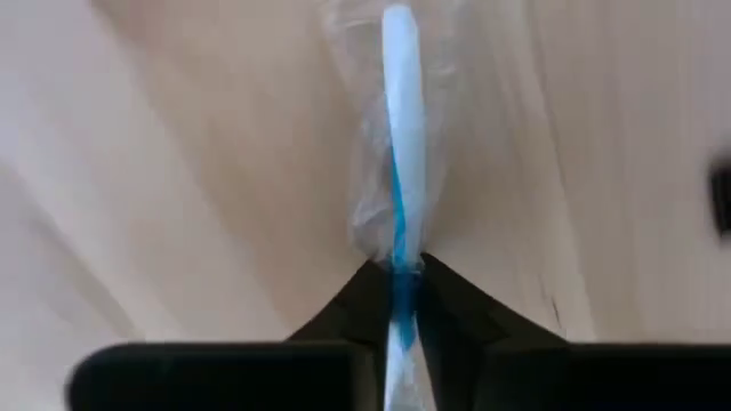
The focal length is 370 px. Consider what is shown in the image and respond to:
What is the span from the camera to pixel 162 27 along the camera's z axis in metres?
0.09

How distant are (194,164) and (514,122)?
8.9 centimetres

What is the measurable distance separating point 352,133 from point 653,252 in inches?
3.99

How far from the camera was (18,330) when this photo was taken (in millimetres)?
124

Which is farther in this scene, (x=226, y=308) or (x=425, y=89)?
(x=226, y=308)

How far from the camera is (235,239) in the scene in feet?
0.37

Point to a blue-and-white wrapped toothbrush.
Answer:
(398, 148)

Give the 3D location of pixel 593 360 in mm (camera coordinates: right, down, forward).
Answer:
(21, 14, 34)

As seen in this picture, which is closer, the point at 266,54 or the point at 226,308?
the point at 266,54

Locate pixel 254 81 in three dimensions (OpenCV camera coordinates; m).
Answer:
(-0.030, -0.033, 0.095)

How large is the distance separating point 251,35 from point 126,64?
34 mm

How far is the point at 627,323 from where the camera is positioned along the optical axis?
12.5 centimetres

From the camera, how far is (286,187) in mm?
106

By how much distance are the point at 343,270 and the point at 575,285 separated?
0.07 metres

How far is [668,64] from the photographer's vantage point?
0.09 meters

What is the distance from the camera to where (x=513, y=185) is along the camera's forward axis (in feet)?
0.35

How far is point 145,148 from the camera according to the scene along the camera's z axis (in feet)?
0.33
